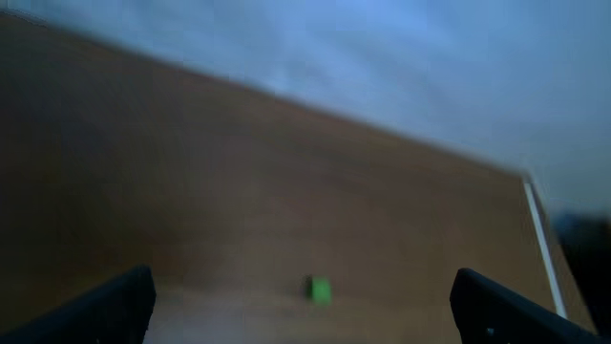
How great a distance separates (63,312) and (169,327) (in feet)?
1.14

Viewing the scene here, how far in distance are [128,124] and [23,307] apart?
0.26 metres

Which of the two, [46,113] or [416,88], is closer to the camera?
[46,113]

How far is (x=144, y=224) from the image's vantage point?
0.41 m

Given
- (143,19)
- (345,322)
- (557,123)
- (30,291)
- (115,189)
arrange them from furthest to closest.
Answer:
(557,123) → (143,19) → (345,322) → (115,189) → (30,291)

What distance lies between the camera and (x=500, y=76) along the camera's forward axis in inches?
23.17

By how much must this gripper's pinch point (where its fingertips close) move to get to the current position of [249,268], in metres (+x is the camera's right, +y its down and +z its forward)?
(-0.071, 0.102, 0.347)

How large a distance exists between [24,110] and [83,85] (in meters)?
0.09

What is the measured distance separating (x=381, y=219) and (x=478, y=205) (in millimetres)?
313

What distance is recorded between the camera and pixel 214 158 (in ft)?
1.66

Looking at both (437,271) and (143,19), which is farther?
(437,271)

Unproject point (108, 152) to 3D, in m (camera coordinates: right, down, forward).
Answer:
(-0.273, -0.029, 0.441)

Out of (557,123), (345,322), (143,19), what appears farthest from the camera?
(557,123)

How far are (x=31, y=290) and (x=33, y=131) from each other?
0.696 ft

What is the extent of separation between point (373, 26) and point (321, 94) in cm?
17.5

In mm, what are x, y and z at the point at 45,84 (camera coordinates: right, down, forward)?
(-373, -130, 451)

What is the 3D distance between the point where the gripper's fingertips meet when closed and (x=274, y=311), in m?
0.37

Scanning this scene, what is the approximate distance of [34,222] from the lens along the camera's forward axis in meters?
0.36

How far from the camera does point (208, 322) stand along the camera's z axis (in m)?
0.39

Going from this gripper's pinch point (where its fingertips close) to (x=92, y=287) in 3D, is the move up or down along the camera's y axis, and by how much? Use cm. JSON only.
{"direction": "down", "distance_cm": 9.8}

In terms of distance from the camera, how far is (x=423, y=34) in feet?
1.70

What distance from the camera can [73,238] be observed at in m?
0.37

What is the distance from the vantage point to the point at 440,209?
26.55 inches

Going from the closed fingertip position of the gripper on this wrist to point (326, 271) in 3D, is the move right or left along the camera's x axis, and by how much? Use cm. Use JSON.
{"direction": "right", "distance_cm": 4.5}

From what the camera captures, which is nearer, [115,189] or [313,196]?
[115,189]

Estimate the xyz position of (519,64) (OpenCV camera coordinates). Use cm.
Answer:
(40.6, -19.8, 56.2)

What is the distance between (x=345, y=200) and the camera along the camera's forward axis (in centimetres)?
57.8
